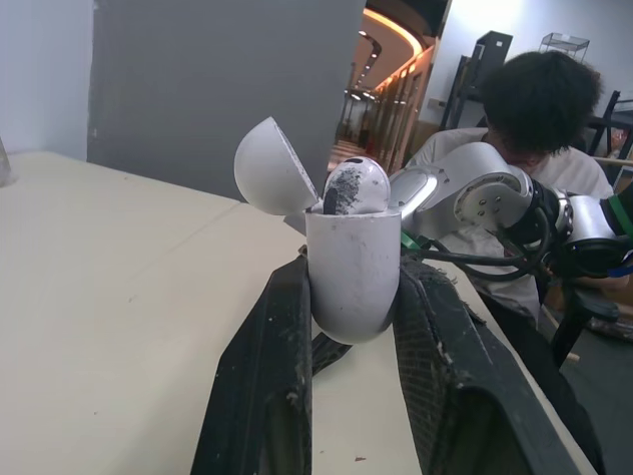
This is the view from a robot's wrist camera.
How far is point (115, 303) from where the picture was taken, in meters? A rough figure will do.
0.33 m
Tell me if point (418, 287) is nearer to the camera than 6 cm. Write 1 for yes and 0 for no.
0
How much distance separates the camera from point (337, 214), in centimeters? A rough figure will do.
8 cm
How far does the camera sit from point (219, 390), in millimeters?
61 mm
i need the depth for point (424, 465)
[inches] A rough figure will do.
3 in
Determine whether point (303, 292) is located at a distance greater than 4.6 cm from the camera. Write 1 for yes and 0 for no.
1
